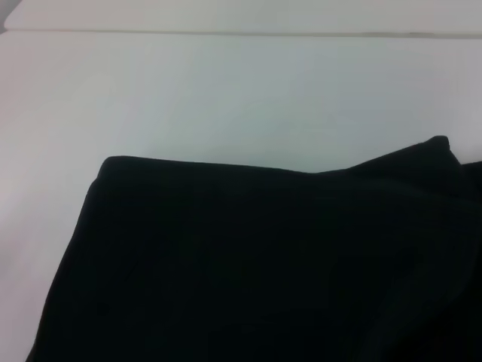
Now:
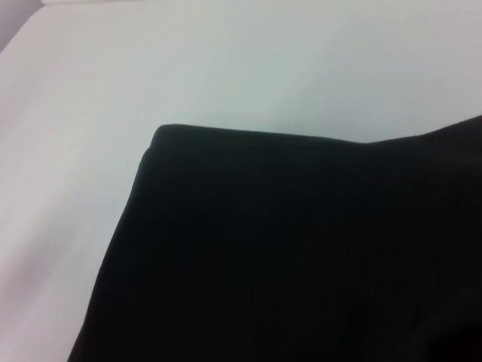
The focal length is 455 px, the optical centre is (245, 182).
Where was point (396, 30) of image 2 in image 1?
[329, 74]
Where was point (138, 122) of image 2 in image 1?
[89, 149]
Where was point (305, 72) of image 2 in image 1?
[247, 109]
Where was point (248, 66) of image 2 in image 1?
[196, 100]
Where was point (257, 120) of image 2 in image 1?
[201, 152]
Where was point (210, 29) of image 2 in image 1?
[164, 63]
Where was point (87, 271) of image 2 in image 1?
[30, 296]
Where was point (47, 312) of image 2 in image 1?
out of view
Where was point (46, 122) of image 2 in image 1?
[0, 146]
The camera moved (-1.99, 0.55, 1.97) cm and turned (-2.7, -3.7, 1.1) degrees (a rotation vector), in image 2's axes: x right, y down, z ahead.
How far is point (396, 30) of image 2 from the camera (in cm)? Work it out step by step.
Match in image 1: (329, 74)
Lens distortion: small
With the camera's turn undone = (329, 74) rotated by (2.7, 3.7, -1.1) degrees = (359, 47)
Parallax in x = 359 - 396 = -37 px
Pixels from centre = 359 - 245 = 114 px
Depth = (focal length × move right - pixels from centre × move ahead) / parallax = (455 × (-1.99) - 114 × 1.97) / (-37) = (-905.45 - 224.58) / (-37) = -1130.03 / (-37) = 30.5 cm
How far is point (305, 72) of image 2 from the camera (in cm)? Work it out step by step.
Match in image 1: (247, 109)
Lens distortion: small
With the camera's turn undone = (247, 109) rotated by (2.7, 3.7, -1.1) degrees = (275, 86)
Parallax in x = 275 - 305 = -30 px
Pixels from centre = 275 - 245 = 30 px
Depth = (focal length × move right - pixels from centre × move ahead) / parallax = (455 × (-1.99) - 30 × 1.97) / (-30) = (-905.45 - 59.1) / (-30) = -964.55 / (-30) = 32.2 cm
